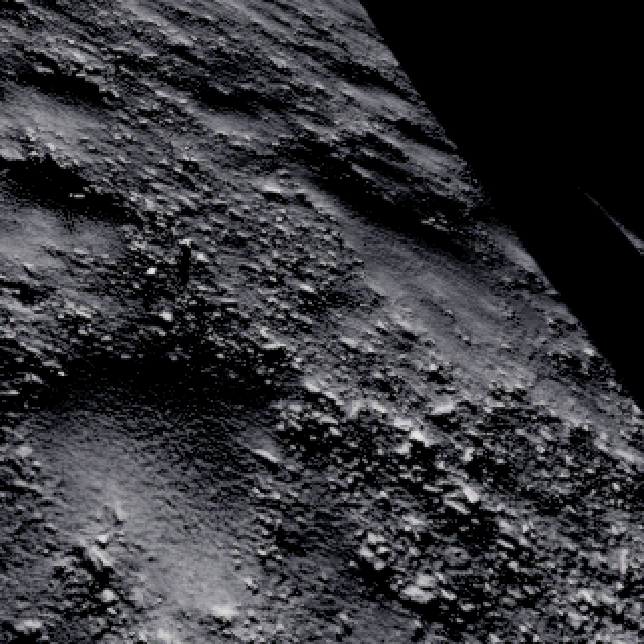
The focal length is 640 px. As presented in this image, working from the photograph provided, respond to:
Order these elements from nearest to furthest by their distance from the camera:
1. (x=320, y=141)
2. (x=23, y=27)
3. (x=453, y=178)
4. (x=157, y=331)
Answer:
(x=157, y=331), (x=23, y=27), (x=320, y=141), (x=453, y=178)

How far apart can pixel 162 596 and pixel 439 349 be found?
2221 mm

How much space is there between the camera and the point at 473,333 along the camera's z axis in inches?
165

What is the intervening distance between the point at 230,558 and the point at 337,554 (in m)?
0.44

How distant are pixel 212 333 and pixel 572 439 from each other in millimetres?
2141

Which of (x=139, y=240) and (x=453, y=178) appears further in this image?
(x=453, y=178)

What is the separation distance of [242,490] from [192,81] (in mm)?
3207

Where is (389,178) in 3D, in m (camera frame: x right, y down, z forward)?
(0.51, -1.16, 5.17)

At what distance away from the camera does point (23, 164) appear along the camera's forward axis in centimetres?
293

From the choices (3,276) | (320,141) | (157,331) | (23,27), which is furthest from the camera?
(320,141)

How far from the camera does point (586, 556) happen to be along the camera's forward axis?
338cm

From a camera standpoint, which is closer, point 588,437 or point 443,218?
point 588,437

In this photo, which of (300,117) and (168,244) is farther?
(300,117)

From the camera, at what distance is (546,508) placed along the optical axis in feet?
11.3

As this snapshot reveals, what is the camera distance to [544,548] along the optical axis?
3252mm

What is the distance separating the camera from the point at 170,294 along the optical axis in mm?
2931

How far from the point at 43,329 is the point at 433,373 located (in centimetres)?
208

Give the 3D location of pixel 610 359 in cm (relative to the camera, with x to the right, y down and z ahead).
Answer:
(188, 18, 496)

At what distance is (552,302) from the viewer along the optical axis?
16.7 feet

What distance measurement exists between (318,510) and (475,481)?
0.93 meters

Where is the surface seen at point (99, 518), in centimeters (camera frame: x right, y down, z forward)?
(-72, 61, 211)

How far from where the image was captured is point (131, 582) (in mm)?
2052

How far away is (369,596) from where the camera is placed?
8.33 feet
